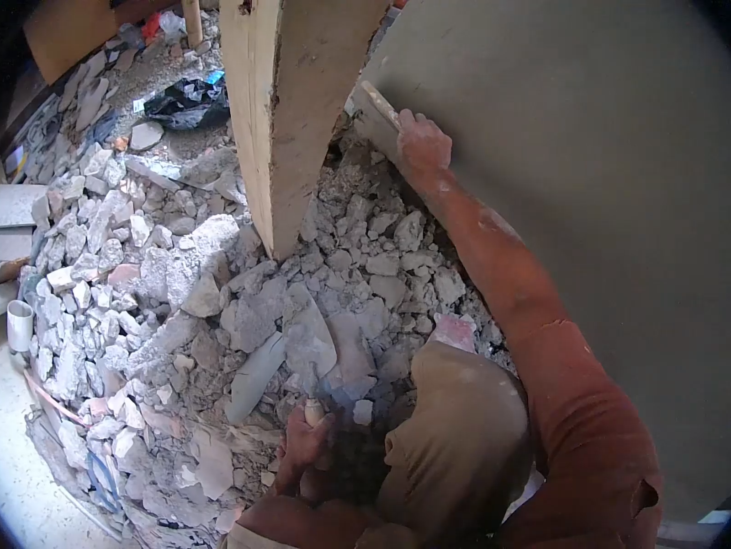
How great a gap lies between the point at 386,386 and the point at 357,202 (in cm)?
42.2

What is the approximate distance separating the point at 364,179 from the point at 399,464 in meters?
0.57

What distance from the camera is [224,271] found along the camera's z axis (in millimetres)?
487

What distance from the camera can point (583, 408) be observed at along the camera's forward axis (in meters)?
0.16

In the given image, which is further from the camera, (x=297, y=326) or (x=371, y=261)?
(x=371, y=261)

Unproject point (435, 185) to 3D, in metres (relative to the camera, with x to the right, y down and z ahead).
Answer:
(0.108, -0.137, 0.410)

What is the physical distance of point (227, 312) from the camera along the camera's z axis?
46.6 centimetres

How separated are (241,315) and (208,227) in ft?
0.68

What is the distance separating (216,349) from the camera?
1.513 feet

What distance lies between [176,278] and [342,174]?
0.43 m

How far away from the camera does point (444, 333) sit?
65.5 cm

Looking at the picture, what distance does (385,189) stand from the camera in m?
0.68

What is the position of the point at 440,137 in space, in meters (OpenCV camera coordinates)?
(0.125, -0.229, 0.420)

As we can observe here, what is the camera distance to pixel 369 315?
1.892ft

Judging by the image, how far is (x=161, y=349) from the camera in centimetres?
43.3

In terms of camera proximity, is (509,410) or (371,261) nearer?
(509,410)

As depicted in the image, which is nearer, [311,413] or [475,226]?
[475,226]

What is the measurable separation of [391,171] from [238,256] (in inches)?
16.63

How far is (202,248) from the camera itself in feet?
1.57

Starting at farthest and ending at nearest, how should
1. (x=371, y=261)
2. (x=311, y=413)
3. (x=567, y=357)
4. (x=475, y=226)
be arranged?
(x=371, y=261), (x=311, y=413), (x=475, y=226), (x=567, y=357)

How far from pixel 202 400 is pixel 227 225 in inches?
14.01

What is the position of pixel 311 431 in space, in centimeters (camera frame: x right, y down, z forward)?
(-8.8, 25.5, 40.2)

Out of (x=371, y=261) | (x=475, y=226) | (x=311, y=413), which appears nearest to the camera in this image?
(x=475, y=226)
